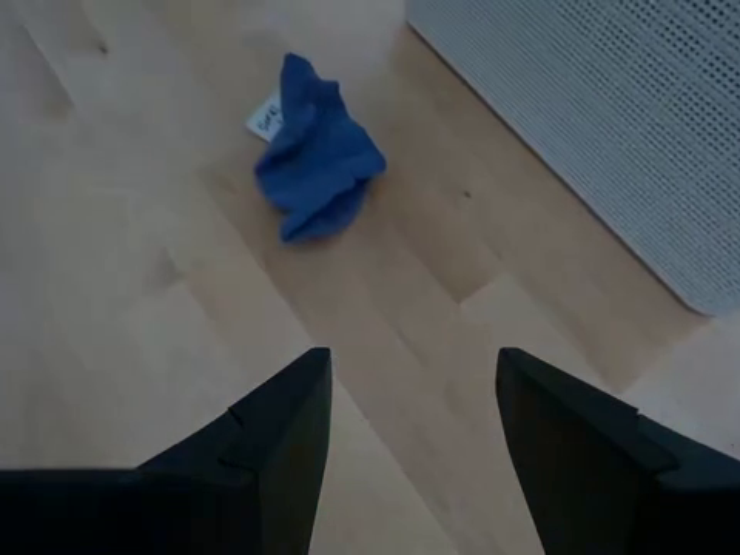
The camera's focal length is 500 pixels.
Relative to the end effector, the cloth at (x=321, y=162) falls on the left.
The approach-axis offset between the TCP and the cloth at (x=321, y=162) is 24.1 centimeters.
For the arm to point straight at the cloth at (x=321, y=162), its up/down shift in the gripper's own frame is 1.2 centimeters up.
